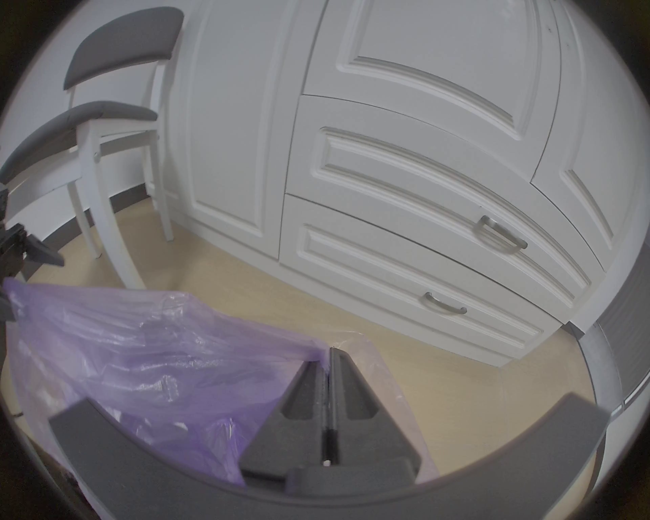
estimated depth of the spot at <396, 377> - 0.344 metres
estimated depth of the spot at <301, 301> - 0.462 metres
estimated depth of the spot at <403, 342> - 0.419 metres
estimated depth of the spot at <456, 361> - 0.387 metres
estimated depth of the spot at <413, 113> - 0.187 metres
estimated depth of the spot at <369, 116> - 0.208 metres
